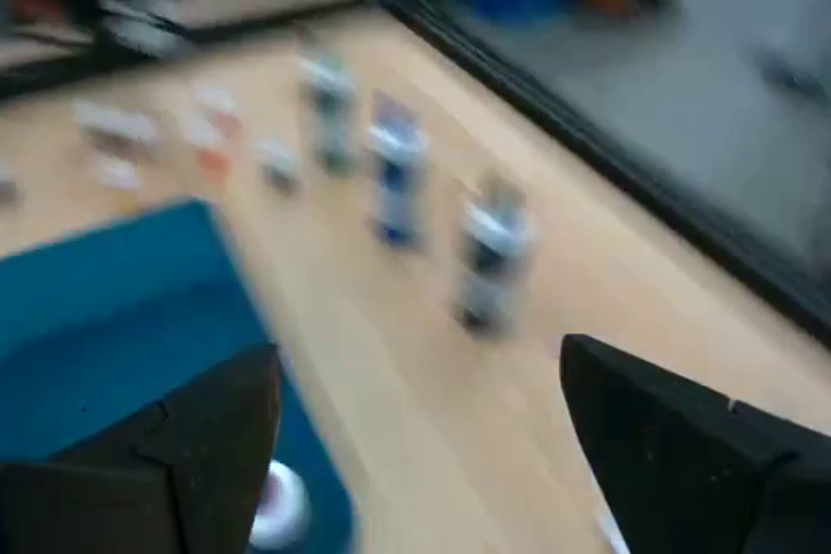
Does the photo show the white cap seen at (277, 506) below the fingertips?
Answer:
yes
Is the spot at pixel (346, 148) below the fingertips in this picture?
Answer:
no
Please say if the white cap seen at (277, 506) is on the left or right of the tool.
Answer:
left
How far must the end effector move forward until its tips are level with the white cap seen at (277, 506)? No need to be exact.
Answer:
12 cm
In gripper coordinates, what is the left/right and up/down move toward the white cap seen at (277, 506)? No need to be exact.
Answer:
left 6 cm, then down 16 cm
